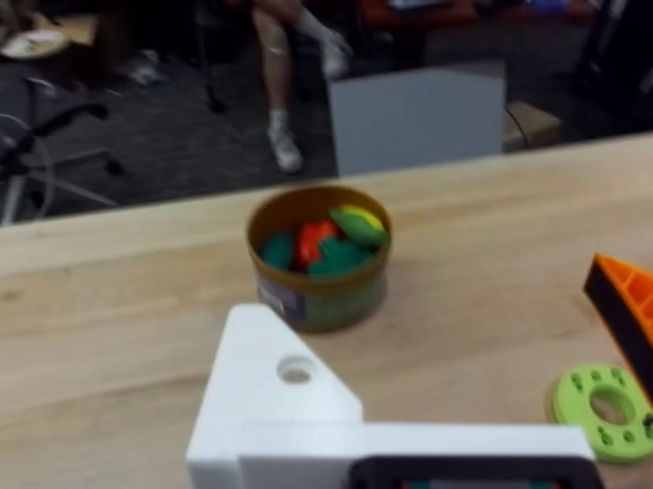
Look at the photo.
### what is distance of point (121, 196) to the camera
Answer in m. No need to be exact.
2.09 meters.

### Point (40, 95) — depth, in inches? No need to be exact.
61 inches.

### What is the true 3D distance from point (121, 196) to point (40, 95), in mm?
600 millimeters.

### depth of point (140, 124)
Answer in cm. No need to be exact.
247 centimeters.

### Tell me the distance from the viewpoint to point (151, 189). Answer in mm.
2127 millimeters.

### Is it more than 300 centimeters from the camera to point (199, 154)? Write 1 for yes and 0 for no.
0

